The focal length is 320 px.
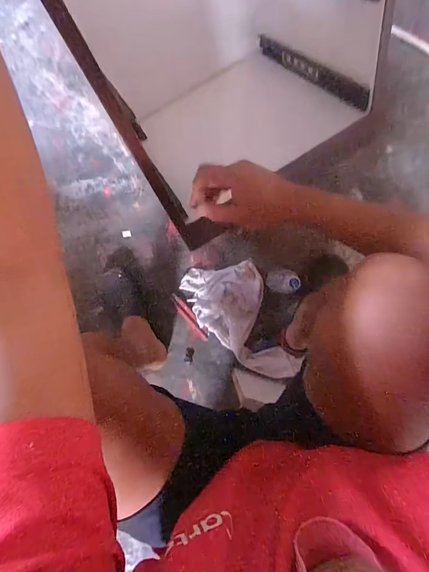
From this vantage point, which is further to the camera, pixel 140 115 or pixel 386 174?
pixel 386 174

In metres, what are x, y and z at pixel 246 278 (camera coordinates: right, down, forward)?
(0.084, -0.018, 0.844)

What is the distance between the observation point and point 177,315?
2.881 ft

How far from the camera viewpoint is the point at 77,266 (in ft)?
2.773

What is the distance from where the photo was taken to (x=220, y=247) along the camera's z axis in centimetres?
87.2

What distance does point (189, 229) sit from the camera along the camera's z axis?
0.563m

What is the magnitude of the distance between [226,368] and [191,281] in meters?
0.256

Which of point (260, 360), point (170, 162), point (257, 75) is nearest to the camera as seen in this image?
point (257, 75)

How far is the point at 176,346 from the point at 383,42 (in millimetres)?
757

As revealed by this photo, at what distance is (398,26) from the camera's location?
0.883 metres

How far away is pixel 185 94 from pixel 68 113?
33.5cm

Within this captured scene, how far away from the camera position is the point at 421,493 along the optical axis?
0.328 m

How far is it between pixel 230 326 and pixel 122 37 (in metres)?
0.714

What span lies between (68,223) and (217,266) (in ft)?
1.335

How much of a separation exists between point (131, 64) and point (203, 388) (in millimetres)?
812

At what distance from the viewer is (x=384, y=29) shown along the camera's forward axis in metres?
0.476

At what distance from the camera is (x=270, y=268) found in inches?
33.96

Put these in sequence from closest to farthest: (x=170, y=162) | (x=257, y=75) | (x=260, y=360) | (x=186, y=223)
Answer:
(x=186, y=223)
(x=257, y=75)
(x=170, y=162)
(x=260, y=360)

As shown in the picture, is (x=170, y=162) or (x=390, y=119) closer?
(x=170, y=162)

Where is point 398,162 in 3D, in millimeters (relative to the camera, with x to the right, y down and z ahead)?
(515, -346, 901)

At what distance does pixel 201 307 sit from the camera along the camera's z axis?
33.85 inches

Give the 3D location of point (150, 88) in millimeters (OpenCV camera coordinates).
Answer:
(-147, -452, 735)

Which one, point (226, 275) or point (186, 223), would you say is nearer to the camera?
point (186, 223)
